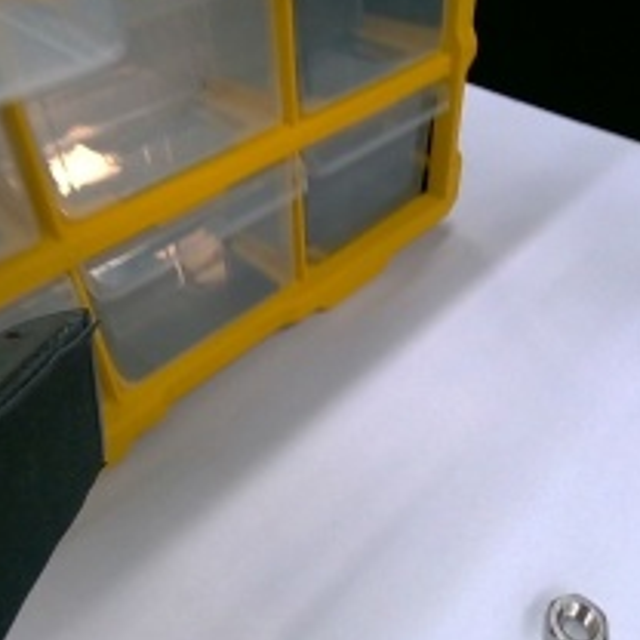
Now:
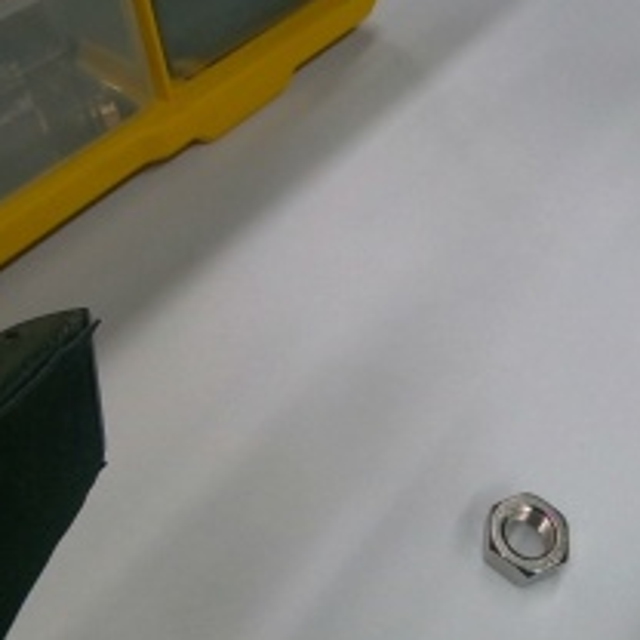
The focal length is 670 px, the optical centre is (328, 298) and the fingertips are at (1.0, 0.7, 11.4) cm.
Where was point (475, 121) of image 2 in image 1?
[531, 304]
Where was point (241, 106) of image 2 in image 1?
[352, 283]
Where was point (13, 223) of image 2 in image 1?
[192, 369]
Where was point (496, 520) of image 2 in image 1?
[553, 612]
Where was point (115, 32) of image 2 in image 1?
[274, 233]
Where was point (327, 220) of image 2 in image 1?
[418, 377]
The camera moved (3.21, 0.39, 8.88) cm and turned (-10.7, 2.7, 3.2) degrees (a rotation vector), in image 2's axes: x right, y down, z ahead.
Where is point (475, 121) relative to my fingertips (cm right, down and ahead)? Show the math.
In image 1: (531, 304)
Lens distortion: small
Without the rotation = (531, 304) rotated by (10.7, -2.7, -3.2) degrees = (497, 168)
Parallax in y = 168 - 121 = 47 px
Pixels from centre = 168 - 298 = -130 px
Depth = (focal length × move down - pixels from centre × move ahead) / parallax = (670 × 0.39 - (-130) × 8.88) / 47 = (261.3 - (-1154.4)) / 47 = 1415.7 / 47 = 30.1 cm
Right of the camera = (x - centre x) × depth / focal length = (475 - 328) × 30.1 / 670 = 6.6 cm
Down from the camera = (y - centre y) × depth / focal length = (121 - 298) × 30.1 / 670 = -8.0 cm
Offset = (right, down, depth) - fingertips = (6.6, -8.0, 30.1) - (1.0, 0.7, 11.4) = (5.6, -8.7, 18.7) cm
Between the fingers? no
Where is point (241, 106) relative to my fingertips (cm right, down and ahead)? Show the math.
In image 1: (352, 283)
Lens distortion: small
Without the rotation = (352, 283) rotated by (10.7, -2.7, -3.2) degrees = (316, 155)
Parallax in x = 316 - 241 = 75 px
Pixels from centre = 316 - 328 = -12 px
Depth = (focal length × move right - pixels from centre × move ahead) / parallax = (670 × 3.21 - (-12) × 8.88) / 75 = (2150.7 - (-106.56)) / 75 = 2257.26 / 75 = 30.1 cm
Right of the camera = (x - centre x) × depth / focal length = (241 - 328) × 30.1 / 670 = -3.9 cm
Down from the camera = (y - centre y) × depth / focal length = (106 - 298) × 30.1 / 670 = -8.6 cm
Offset = (right, down, depth) - fingertips = (-3.9, -8.6, 30.1) - (1.0, 0.7, 11.4) = (-4.9, -9.3, 18.7) cm
Between the fingers? no
